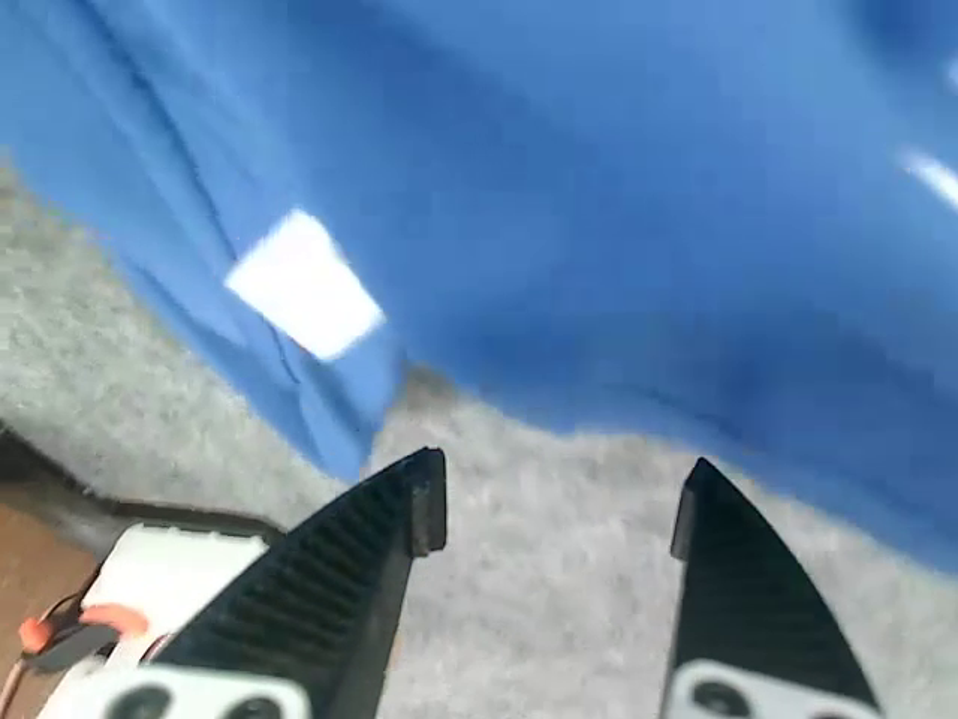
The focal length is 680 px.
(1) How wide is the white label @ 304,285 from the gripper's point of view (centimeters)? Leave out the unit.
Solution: 3.2
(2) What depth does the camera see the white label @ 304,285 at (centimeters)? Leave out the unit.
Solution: 15.5
